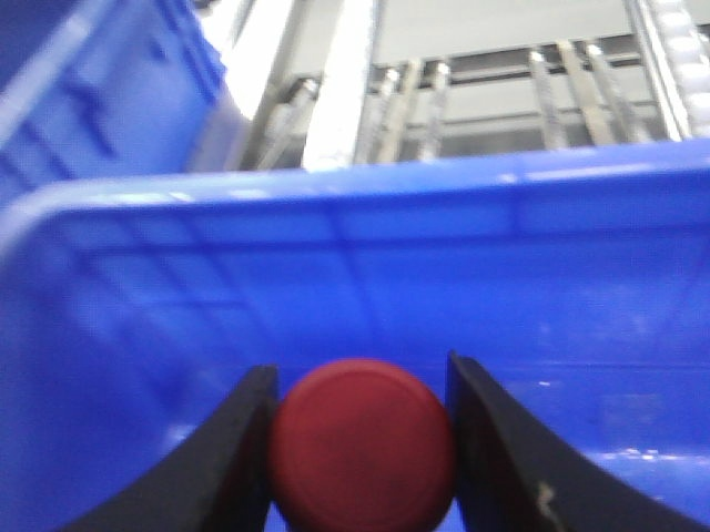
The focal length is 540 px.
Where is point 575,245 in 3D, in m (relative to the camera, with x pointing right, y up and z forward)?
(0.088, 0.003, 0.216)

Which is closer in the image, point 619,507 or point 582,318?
point 619,507

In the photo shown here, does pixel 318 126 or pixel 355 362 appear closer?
pixel 355 362

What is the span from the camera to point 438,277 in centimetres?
24.6

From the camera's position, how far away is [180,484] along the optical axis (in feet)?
0.237

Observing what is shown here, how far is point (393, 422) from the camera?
3.84 inches

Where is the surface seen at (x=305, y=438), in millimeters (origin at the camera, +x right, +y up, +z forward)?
(-8, -32, 95)

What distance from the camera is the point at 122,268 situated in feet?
0.891

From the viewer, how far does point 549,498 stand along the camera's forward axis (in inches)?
2.62

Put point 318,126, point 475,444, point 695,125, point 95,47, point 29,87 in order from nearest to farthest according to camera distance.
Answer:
point 475,444 < point 29,87 < point 95,47 < point 695,125 < point 318,126

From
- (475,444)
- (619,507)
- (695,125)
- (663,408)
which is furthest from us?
(695,125)

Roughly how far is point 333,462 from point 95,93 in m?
0.344

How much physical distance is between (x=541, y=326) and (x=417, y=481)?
0.195 meters

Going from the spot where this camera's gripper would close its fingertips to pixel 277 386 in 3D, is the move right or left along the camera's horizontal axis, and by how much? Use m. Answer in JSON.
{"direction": "left", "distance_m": 0.017}

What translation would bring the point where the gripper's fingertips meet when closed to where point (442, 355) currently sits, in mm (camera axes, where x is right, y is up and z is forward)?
(48, -25, 192)

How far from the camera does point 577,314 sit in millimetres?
256

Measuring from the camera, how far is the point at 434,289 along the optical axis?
0.832 feet

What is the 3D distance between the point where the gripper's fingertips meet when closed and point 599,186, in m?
0.124

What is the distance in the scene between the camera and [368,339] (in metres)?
0.303

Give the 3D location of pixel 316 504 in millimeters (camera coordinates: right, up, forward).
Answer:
(-6, -41, 90)

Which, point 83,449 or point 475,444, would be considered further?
point 83,449

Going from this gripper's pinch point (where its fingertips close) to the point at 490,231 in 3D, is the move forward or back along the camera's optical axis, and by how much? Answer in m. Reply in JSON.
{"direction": "forward", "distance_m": 0.099}

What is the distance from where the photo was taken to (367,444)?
0.095 meters

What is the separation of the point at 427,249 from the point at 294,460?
14.8cm

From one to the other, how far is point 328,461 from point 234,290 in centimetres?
19.3

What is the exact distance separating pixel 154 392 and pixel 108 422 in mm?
40

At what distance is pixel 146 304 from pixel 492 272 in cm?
18.2
